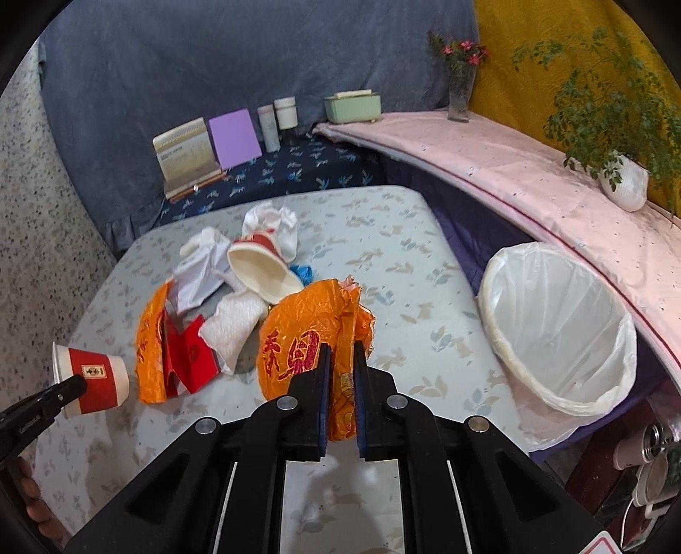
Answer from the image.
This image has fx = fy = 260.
Taking depth into account, the white liner at x=558, y=324 and the vase at x=460, y=94 are 100.6 cm apart.
Of the red packet at x=187, y=362 and the white liner at x=558, y=324, the camera is farther from the white liner.
The distance between the camera and the pink-covered ledge at x=511, y=162 comes out to 50.2 cm.
The point at x=530, y=256 is at a depth of 30.9 cm.
The z-distance from the camera to the point at x=211, y=210 is 60.7 cm.
Along the camera's viewing axis, the crumpled orange wrapper at x=298, y=337 is 15.2 cm out.
Measured from the camera, the closer of the vase at x=460, y=94 and the point at x=425, y=324 is the point at x=425, y=324.
Along the optical axis, the point at x=540, y=330 is offset behind the point at x=300, y=399 by 27.8 cm.
